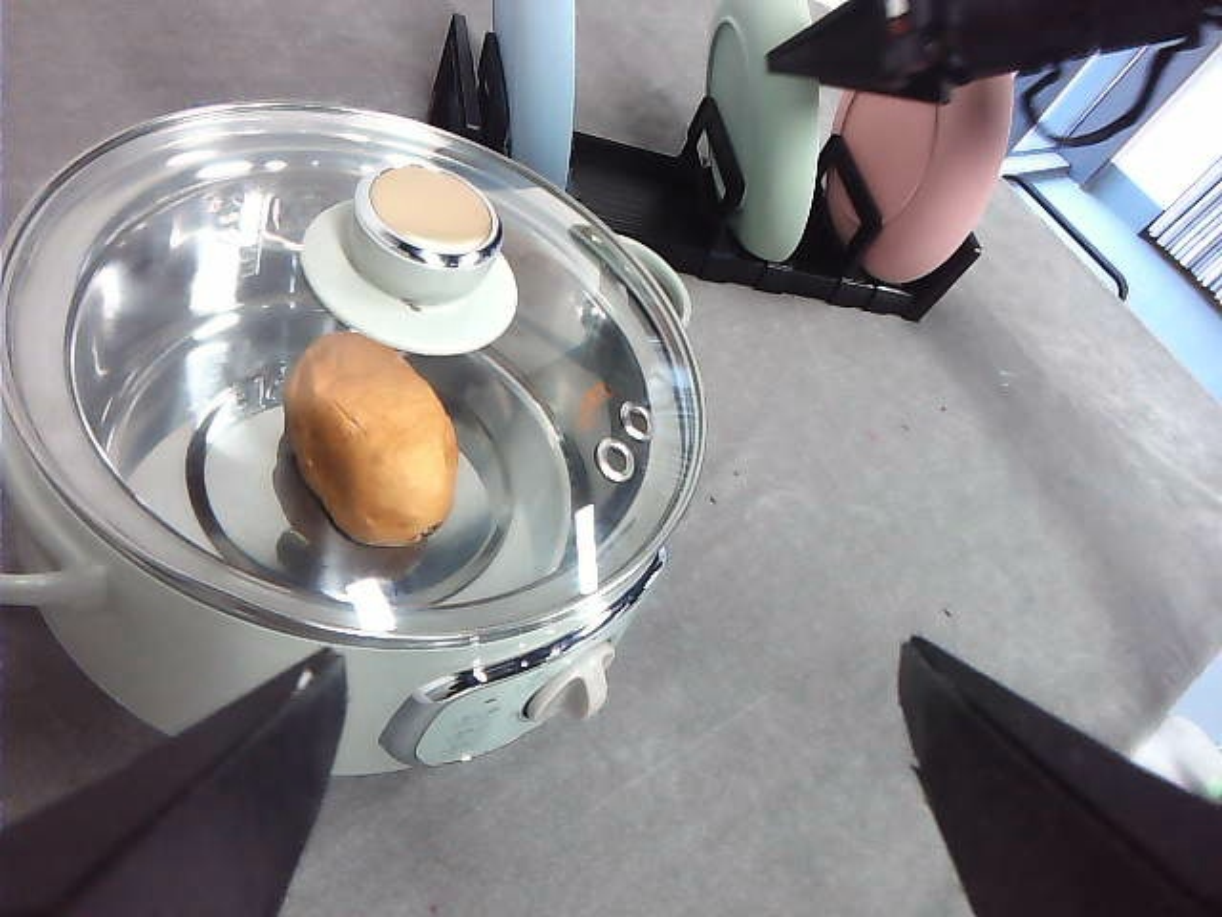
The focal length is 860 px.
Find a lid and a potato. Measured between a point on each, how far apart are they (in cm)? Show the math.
Lid: at (163, 310), depth ≈ 33.9 cm
Potato: at (367, 425), depth ≈ 33.1 cm
Difference across the image ≈ 9.3 cm
Depth difference = 33.9 - 33.1 = 0.8 cm
Straight-line distance = sqrt(difference across the image^2 + depth difference^2) = sqrt(9.3^2 + 0.8^2) = 9.3 cm
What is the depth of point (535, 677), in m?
0.289
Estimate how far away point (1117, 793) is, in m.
0.084
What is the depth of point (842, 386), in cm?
64.1
